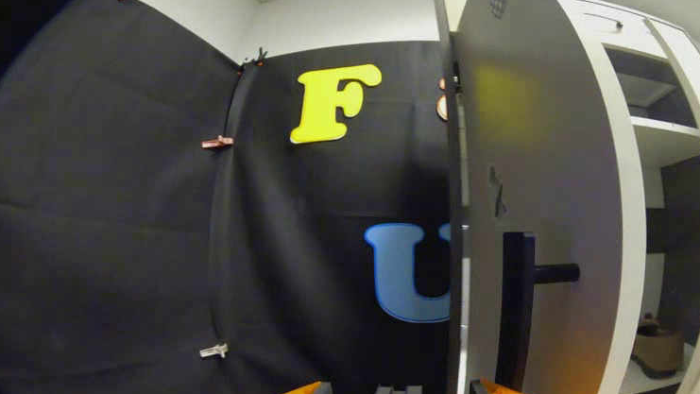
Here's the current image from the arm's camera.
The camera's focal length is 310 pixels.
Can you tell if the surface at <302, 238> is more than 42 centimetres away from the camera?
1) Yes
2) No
1)
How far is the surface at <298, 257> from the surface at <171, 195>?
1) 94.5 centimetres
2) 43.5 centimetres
2)
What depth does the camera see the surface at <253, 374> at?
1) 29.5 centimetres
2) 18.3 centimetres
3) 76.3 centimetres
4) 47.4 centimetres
3)
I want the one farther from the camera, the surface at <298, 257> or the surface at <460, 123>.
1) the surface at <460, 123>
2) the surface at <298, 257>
2)
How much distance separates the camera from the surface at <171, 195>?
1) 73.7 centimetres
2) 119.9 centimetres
1)
